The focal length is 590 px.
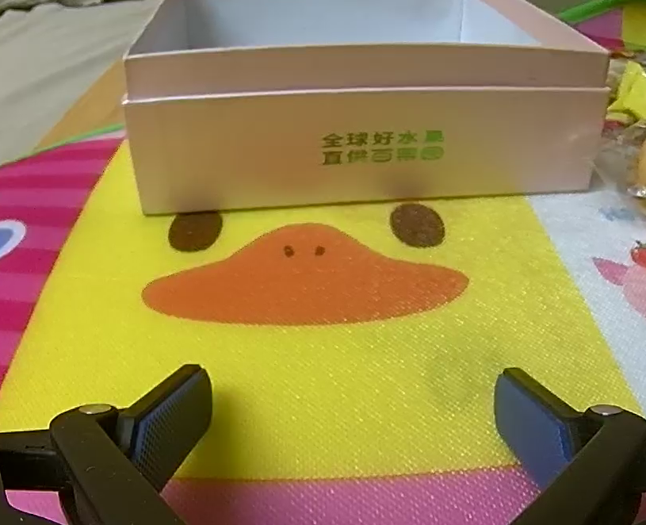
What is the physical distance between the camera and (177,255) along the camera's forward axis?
21.6 centimetres

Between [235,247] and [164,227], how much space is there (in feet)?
0.109

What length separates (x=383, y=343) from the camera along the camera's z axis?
18.1 centimetres

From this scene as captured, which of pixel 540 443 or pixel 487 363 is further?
pixel 487 363

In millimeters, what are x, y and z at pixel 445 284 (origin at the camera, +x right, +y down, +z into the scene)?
(42, 8, 204)

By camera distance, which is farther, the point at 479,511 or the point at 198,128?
the point at 198,128

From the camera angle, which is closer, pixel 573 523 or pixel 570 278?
pixel 573 523

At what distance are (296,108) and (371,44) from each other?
36 mm

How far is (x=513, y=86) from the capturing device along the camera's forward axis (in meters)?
0.218

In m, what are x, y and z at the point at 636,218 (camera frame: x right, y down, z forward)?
(0.138, -0.019, 0.236)

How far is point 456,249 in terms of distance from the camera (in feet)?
0.721

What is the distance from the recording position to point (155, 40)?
0.828 ft

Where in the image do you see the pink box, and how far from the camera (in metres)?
(361, 128), 0.222 metres

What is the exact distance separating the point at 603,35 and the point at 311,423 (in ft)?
1.511

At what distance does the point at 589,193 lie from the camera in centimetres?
25.1

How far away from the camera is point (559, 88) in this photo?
0.219m

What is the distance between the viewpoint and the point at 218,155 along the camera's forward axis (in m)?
0.223
